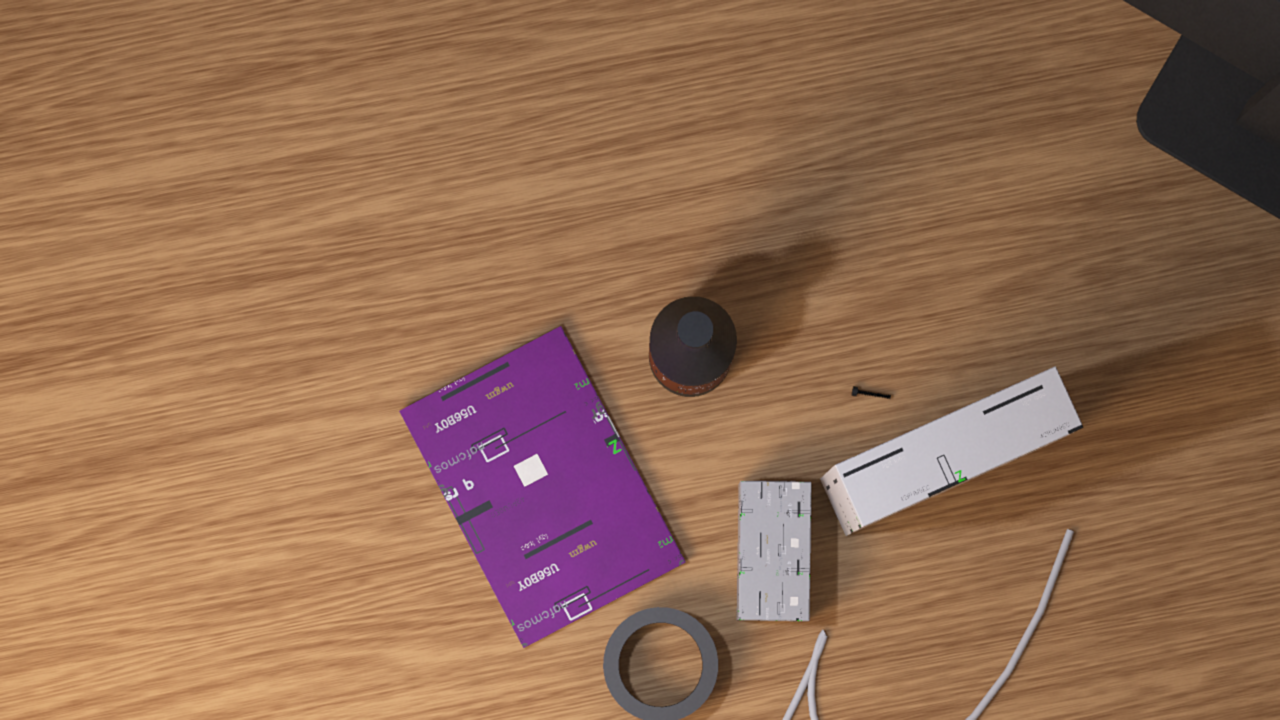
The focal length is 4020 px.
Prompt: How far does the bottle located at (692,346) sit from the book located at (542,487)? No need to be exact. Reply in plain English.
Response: It's about 0.3 meters.

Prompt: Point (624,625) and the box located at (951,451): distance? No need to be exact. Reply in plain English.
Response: Just about 0.4 meters.

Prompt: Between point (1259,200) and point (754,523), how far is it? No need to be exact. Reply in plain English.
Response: That's roughly 0.6 meters.

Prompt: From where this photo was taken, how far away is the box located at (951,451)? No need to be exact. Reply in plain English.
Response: 3.4 meters.

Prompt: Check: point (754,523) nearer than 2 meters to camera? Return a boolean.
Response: False

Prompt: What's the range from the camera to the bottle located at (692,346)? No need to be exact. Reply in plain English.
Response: 3.4 meters, roughly.

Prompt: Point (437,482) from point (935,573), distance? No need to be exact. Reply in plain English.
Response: It's about 0.5 meters.

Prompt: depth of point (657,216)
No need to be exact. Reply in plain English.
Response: That's 3.7 meters.

